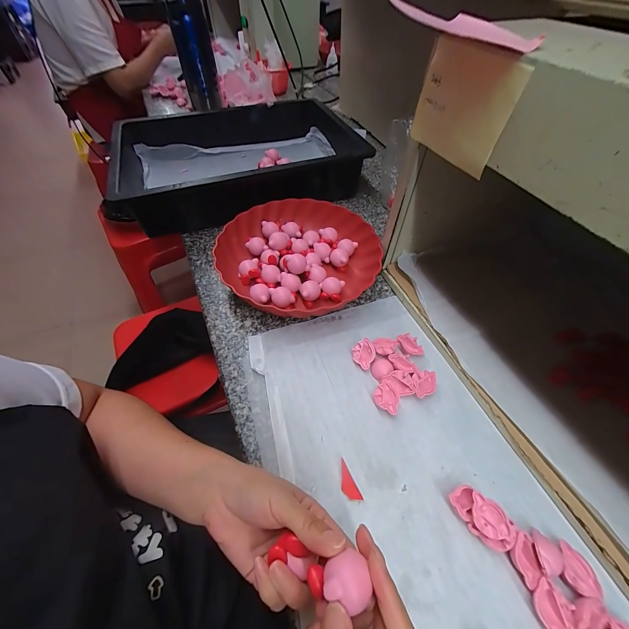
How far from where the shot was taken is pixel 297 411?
0.319 m

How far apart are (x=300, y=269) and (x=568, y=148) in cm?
29.7

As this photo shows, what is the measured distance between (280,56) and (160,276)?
3.585ft

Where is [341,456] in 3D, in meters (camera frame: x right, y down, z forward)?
(0.028, 0.147, 0.291)

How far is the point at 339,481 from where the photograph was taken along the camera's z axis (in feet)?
0.910

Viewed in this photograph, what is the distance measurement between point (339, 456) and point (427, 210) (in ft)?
1.073

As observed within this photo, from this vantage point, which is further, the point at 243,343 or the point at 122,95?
the point at 122,95

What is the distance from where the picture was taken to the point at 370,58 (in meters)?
0.803

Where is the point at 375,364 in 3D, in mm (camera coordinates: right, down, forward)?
(76, 62, 348)

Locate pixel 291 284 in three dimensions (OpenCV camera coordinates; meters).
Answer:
(-0.034, -0.045, 0.410)

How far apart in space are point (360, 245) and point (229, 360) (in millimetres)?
280

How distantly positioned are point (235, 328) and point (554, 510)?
39.5 cm

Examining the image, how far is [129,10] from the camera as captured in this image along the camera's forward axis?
4.057 ft

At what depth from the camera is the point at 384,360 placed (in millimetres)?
346

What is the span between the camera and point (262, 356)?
358 mm

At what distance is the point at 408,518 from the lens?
26.1cm

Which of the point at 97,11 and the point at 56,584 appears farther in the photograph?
the point at 97,11

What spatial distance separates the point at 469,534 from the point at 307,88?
1.334 m

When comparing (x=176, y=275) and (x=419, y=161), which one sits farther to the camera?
(x=176, y=275)

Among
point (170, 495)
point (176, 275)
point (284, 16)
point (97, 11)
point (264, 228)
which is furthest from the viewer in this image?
point (176, 275)

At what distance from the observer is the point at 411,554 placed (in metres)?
0.246

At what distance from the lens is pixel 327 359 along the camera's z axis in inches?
14.15

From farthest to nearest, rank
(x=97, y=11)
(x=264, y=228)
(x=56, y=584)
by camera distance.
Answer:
(x=97, y=11)
(x=264, y=228)
(x=56, y=584)
